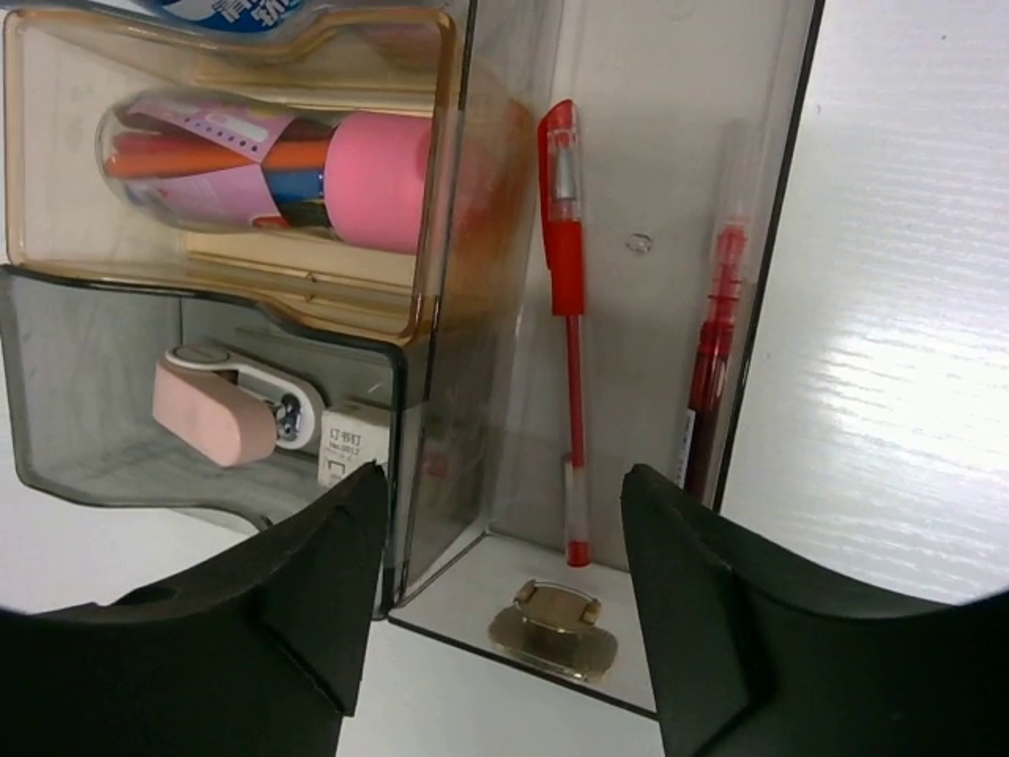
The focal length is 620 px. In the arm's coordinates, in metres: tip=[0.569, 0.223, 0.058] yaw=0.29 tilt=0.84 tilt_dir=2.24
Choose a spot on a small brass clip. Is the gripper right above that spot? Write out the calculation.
Small brass clip: pixel (552, 628)
Spot straight below the gripper: (579, 434)
Error right in the image ≈ 0.004 m
Error up in the image ≈ -0.050 m
Image right, in the arm's axes = (cos(yaw), sin(yaw)) = (cos(0.29), sin(0.29)) = (0.958, 0.286)
Image up, in the arm's axes = (-sin(yaw), cos(yaw)) = (-0.286, 0.958)
Move = error right × image right + error up × image up = 0.004 × (0.958, 0.286) + (-0.050) × (-0.286, 0.958) = (0.018, -0.047) m
Goal = tip + move = (0.569, 0.223) + (0.018, -0.047) = (0.587, 0.176) m
Length of the move = √(0.018² + (-0.047)²) = 0.050 m
Lined up (within 0.02 m)? 0.050 ≥ 0.02, so no
